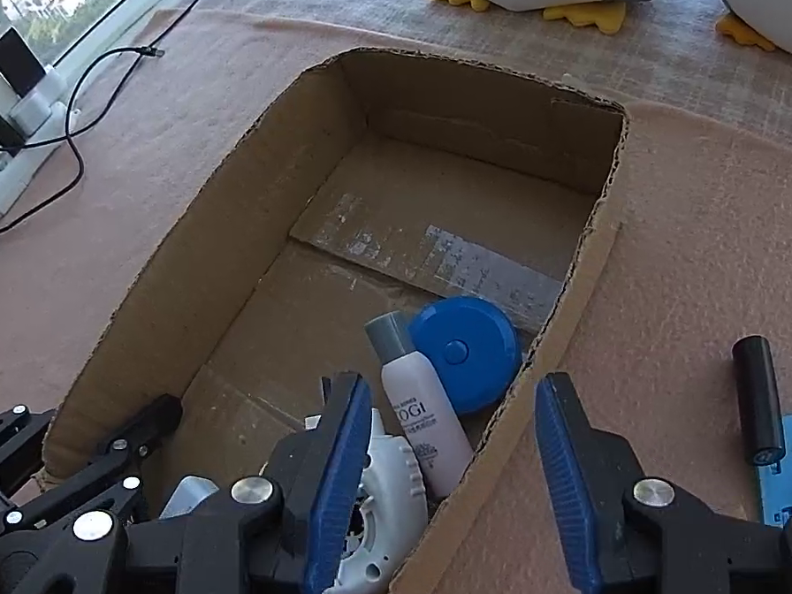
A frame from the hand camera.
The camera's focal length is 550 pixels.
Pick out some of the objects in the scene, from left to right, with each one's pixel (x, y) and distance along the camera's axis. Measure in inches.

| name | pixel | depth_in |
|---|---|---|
| white bottle | [427, 417] | 7.4 |
| blue round container | [469, 342] | 8.5 |
| black cylinder | [760, 415] | 6.7 |

